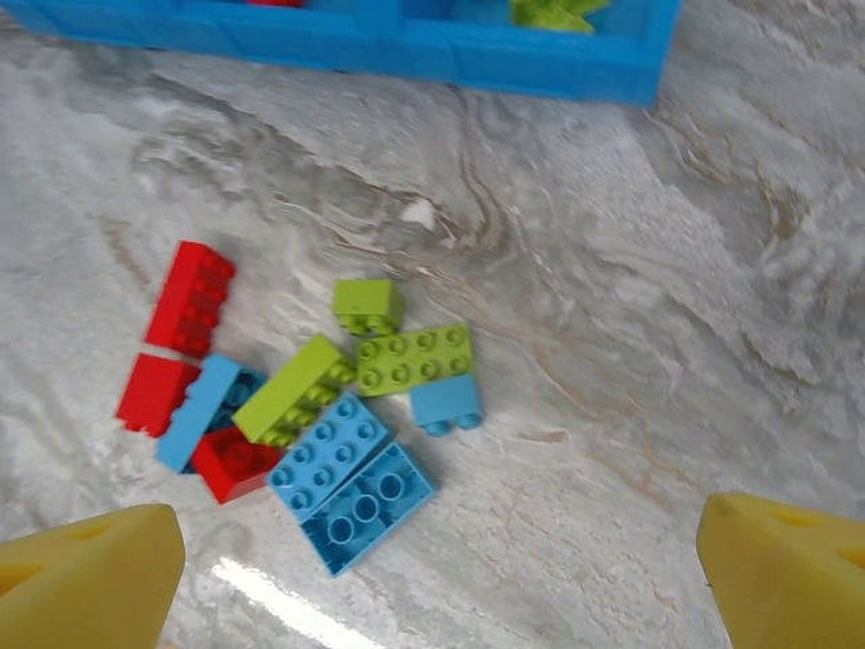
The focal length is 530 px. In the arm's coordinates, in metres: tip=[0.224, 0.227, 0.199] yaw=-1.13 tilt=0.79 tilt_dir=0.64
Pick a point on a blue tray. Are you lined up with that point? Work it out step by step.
Blue tray: at (452, 41)
Spot straight below the gripper: (514, 509)
Error right in the picture ≈ -0.013 m
Error up in the picture ≈ 0.239 m
Picture right, in the arm's axes = (cos(yaw), sin(yaw)) = (cos(-1.13), sin(-1.13)) = (0.427, -0.904)
Picture up, in the arm's axes = (-sin(yaw), cos(yaw)) = (0.904, 0.427)
Move = error right × picture right + error up × picture up = -0.013 × (0.427, -0.904) + 0.239 × (0.904, 0.427) = (0.211, 0.114) m
Goal = tip + move = (0.224, 0.227) + (0.211, 0.114) = (0.435, 0.341) m
Distance to move = √(0.211² + 0.114²) = 0.240 m
Lined up (within 0.02 m)? 0.240 ≥ 0.02, so no
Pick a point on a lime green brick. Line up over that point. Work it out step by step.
Lime green brick: at (287, 404)
Spot straight below the gripper: (514, 509)
Error right in the picture ≈ -0.110 m
Error up in the picture ≈ 0.053 m
Picture right, in the arm's axes = (cos(yaw), sin(yaw)) = (cos(-1.13), sin(-1.13)) = (0.427, -0.904)
Picture up, in the arm's axes = (-sin(yaw), cos(yaw)) = (0.904, 0.427)
Move = error right × picture right + error up × picture up = -0.110 × (0.427, -0.904) + 0.053 × (0.904, 0.427) = (0.001, 0.122) m
Goal = tip + move = (0.224, 0.227) + (0.001, 0.122) = (0.225, 0.349) m
Distance to move = √(0.001² + 0.122²) = 0.122 m
Lined up before moving (within 0.02 m)? 0.122 ≥ 0.02, so no
